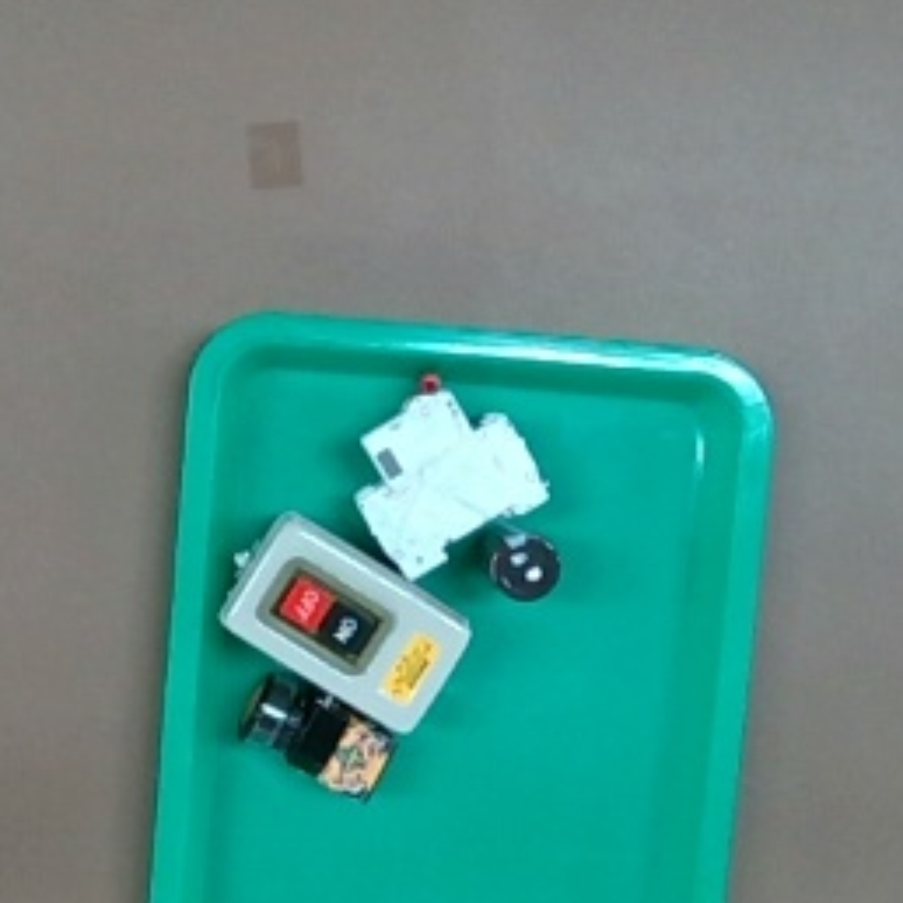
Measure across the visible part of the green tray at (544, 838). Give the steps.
Physical size ~ 26.2 cm
Opposite edges: (168, 666), (744, 716)
Size in pixels = sqrt((744 - 168)**2 + (716 - 666)**2) = 578 px
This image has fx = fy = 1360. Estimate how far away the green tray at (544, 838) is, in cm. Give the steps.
Distance = focal length * physical size / size in pixels = 1360 * 26.2 / 578 = 61.6 cm
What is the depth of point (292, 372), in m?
0.621
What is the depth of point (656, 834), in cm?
64.1
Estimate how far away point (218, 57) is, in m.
0.616
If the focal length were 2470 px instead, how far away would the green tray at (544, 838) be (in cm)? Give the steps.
Distance = focal length * physical size / size in pixels = 2470 * 26.2 / 578 = 112.0 cm
